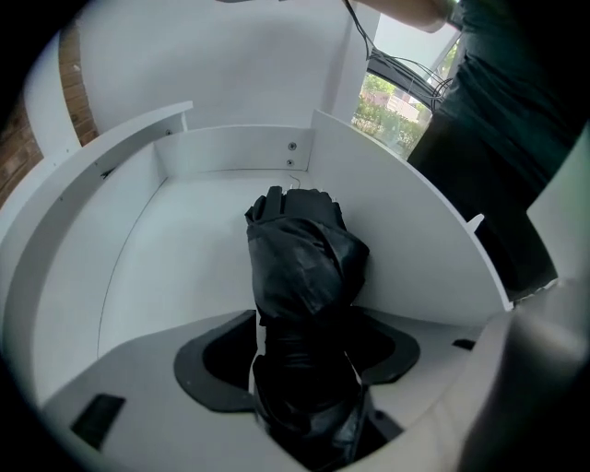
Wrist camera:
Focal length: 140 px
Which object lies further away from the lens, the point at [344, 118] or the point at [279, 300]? the point at [344, 118]
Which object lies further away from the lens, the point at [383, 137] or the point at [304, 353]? the point at [383, 137]
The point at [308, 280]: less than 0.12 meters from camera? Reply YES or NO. YES
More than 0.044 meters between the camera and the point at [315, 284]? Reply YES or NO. YES
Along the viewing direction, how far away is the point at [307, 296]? 0.075 meters
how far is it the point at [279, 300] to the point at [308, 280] 0.021 meters
